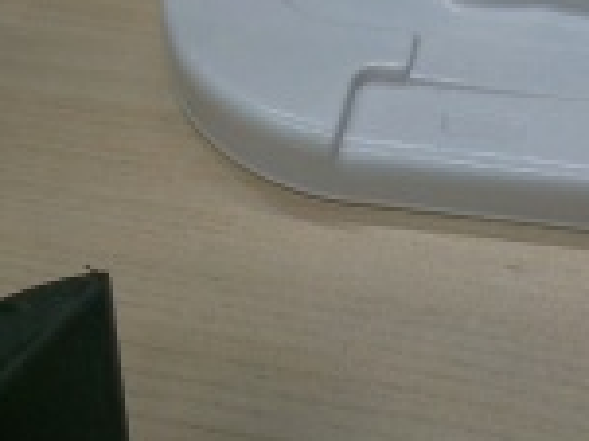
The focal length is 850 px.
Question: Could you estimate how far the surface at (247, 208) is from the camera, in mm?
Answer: 133

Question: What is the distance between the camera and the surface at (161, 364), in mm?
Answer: 121

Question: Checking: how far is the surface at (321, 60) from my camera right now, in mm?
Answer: 131

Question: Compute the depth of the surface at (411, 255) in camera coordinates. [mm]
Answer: 122

